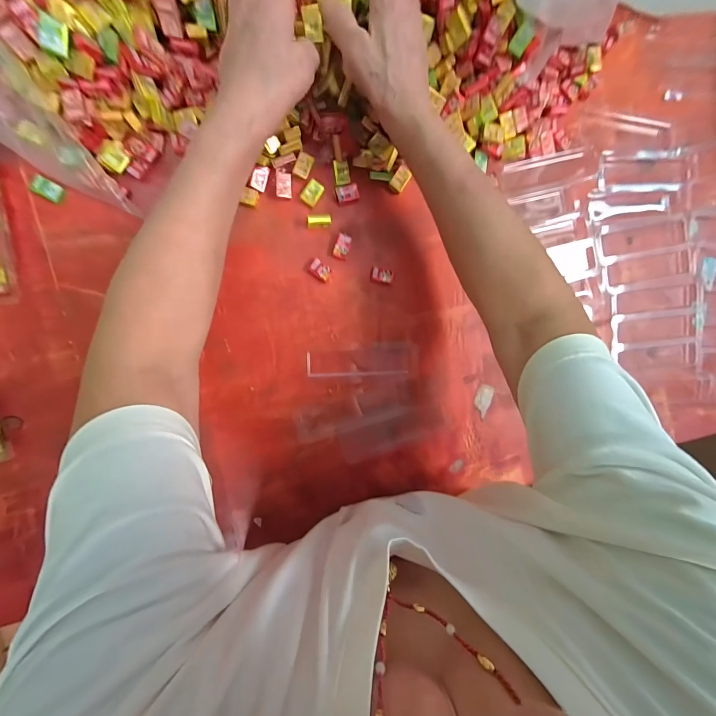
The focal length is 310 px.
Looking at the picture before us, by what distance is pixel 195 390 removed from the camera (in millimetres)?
242

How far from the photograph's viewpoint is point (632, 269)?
429 mm

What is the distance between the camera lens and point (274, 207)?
1.099 feet

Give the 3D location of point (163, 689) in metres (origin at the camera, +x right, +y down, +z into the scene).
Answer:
(-0.082, 0.139, 0.128)

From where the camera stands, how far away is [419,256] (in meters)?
0.365

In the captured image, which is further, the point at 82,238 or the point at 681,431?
the point at 681,431

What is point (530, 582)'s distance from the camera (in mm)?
182

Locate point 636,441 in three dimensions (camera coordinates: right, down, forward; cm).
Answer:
(17.1, 5.1, 18.7)

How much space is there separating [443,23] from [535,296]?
11.88 inches

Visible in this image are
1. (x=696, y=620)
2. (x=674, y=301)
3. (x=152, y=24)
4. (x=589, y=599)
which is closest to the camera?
(x=696, y=620)

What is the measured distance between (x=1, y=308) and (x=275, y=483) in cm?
33.2

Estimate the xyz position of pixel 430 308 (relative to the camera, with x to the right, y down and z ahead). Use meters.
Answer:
(0.088, -0.060, 0.372)

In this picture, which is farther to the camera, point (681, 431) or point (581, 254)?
point (681, 431)

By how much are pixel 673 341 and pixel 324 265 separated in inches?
19.31

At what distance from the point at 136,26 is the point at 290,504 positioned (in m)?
0.492

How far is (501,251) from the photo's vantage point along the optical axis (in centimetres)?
25.4

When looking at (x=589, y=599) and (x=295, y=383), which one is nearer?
(x=589, y=599)

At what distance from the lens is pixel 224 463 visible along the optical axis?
34.6cm

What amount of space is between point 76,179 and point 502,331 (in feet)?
1.424

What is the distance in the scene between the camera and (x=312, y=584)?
20.5 cm

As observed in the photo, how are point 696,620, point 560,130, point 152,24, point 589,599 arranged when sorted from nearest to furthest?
point 696,620, point 589,599, point 152,24, point 560,130

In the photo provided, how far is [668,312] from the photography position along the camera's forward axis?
17.01 inches

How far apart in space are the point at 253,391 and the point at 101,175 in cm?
25.5
